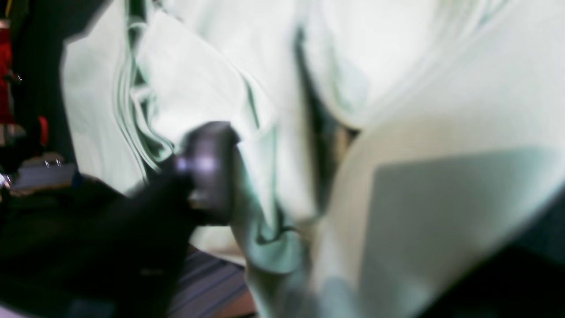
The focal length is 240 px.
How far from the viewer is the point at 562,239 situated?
0.217 feet

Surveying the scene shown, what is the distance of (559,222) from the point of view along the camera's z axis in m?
0.06

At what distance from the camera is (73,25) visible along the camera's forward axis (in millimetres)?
294
